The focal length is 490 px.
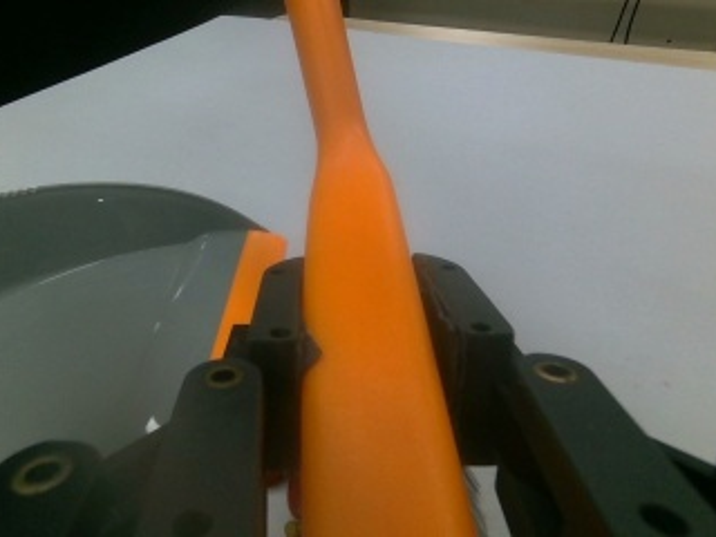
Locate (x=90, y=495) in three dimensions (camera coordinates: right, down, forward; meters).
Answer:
(-0.030, 0.025, 0.051)

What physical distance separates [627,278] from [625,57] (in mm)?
291

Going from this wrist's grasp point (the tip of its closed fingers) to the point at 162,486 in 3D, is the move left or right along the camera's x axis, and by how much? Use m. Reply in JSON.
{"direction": "left", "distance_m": 0.019}

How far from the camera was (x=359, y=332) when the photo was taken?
0.083m

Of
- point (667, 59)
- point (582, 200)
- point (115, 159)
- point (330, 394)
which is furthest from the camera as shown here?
point (667, 59)

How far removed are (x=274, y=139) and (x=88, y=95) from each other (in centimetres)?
18.8

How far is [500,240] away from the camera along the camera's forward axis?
7.93 inches

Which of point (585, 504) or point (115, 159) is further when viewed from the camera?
point (115, 159)

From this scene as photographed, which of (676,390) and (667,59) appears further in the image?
(667,59)

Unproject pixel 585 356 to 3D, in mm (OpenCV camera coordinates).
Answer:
(70, 27, 157)

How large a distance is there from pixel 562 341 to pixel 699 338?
0.041 metres

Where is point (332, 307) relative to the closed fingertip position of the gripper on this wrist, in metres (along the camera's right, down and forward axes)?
(-0.003, -0.001, -0.026)

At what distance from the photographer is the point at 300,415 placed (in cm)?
7.6

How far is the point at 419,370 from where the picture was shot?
0.077 metres

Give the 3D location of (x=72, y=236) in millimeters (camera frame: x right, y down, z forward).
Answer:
(-119, -14, 192)

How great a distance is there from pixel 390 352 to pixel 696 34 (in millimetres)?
1445

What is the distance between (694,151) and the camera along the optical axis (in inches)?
9.65

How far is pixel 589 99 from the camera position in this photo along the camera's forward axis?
0.296m

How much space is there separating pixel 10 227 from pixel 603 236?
0.237 metres

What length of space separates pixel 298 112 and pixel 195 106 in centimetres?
7.8

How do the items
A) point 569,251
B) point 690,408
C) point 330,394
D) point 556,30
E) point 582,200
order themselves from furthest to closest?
1. point 556,30
2. point 582,200
3. point 569,251
4. point 690,408
5. point 330,394

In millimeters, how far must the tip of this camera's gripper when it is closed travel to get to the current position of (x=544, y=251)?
112

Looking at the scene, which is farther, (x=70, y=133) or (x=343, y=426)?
(x=70, y=133)

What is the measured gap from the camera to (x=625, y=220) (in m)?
0.208

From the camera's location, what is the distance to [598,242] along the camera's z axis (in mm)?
198

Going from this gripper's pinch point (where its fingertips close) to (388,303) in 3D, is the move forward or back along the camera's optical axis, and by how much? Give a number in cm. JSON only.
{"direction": "back", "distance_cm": 2.5}

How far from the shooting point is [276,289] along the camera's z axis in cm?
9.3
